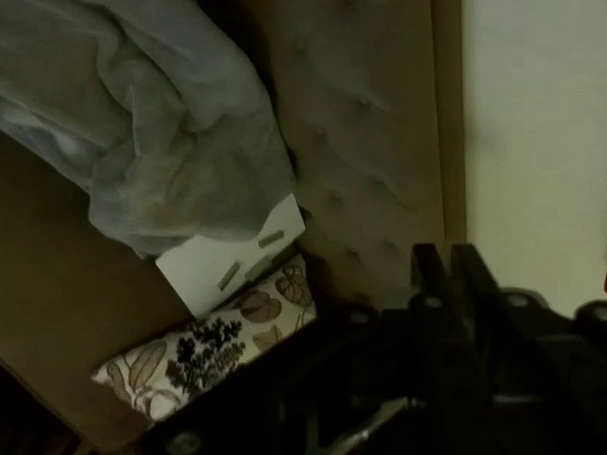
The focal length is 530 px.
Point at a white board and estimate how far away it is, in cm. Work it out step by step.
Position in the image: (228, 263)
Opposite edges: (174, 289), (303, 220)
Size in pixels = sqrt((303 - 174)^2 + (289 - 220)^2) = 146 px
Real size ≈ 31.2 cm
Distance from the camera = focal length * real size / size in pixels = 530 * 31.2 / 146 = 113.3 cm
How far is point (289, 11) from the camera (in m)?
0.82
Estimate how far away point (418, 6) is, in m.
0.74
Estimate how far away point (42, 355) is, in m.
0.95
